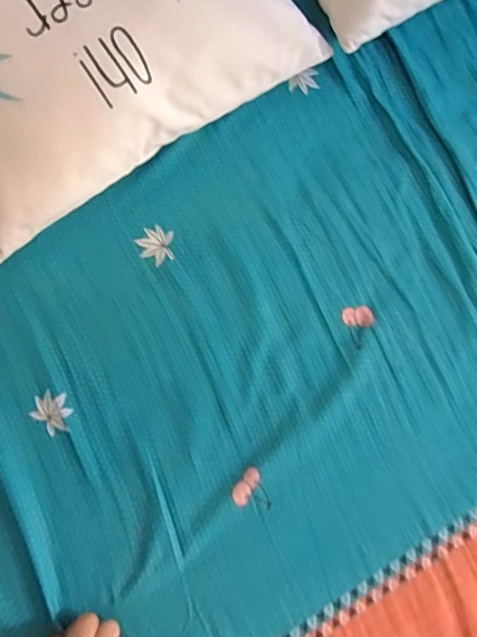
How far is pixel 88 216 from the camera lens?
21.41 inches

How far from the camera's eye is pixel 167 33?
0.469m

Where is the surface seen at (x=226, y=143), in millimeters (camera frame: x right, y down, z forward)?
(-15, -195, 562)

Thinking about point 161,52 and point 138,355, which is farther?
point 138,355

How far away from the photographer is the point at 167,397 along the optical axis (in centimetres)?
55.1

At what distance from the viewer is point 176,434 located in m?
0.548

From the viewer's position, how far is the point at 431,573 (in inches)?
21.81

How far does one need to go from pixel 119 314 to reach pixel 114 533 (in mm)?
202

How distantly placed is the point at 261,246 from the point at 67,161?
0.704 ft

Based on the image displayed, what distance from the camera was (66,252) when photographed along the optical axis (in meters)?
0.543

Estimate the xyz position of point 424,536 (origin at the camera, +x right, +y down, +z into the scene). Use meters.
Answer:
(0.170, 0.193, 0.555)

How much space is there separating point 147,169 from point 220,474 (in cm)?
31.3

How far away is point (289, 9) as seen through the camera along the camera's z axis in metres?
0.506

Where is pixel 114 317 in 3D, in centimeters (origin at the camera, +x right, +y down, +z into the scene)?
(-12.9, -0.8, 55.2)

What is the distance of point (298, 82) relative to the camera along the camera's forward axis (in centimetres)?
56.9

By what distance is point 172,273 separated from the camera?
1.840ft

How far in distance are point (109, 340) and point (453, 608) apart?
40.0 centimetres

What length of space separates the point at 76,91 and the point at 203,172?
159 millimetres

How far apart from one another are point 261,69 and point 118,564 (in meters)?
0.496

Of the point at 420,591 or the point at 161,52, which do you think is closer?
the point at 161,52
